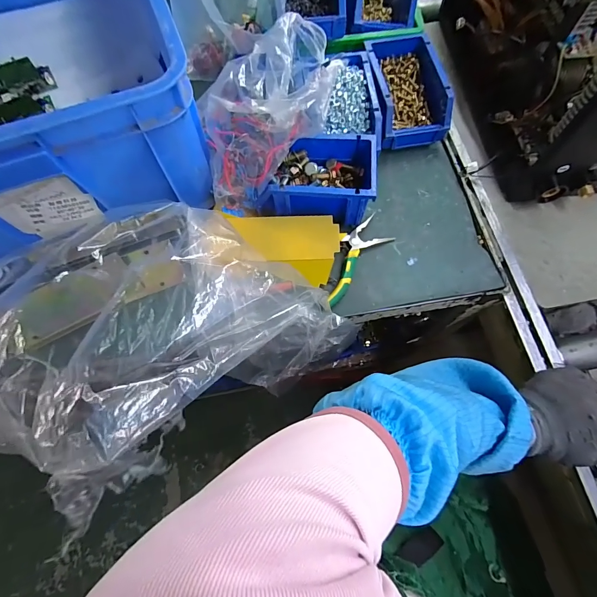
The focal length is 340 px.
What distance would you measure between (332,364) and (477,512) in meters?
0.38

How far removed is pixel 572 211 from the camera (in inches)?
19.46

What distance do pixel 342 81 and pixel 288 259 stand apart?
0.28 meters

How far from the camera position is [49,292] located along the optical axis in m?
0.43

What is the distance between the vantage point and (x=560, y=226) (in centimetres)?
48.9

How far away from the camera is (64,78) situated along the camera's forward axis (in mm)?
583

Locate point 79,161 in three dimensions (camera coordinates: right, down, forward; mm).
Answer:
(-236, -148, 370)

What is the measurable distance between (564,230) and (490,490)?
0.40 metres

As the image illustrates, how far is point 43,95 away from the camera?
557 millimetres

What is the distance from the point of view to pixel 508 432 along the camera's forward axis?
341 mm

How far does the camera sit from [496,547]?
1.663 ft

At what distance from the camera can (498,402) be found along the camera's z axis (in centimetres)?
36.9

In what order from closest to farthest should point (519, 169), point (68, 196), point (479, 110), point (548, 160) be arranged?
point (68, 196) → point (548, 160) → point (519, 169) → point (479, 110)

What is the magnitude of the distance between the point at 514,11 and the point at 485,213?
1.099ft

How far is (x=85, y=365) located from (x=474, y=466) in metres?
0.45

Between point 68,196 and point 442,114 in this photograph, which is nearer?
point 68,196

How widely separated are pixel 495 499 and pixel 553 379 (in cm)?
24.1

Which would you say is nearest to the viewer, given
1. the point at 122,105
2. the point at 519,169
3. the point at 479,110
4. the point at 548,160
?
the point at 122,105

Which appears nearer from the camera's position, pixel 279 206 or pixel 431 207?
pixel 279 206

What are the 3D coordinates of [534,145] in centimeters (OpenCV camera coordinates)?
(36.1, -23.4, 52.5)

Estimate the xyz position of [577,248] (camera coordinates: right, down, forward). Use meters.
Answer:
(0.395, -0.070, 0.484)

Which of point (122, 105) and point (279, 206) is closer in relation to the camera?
point (122, 105)

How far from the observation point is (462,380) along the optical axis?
40.3cm
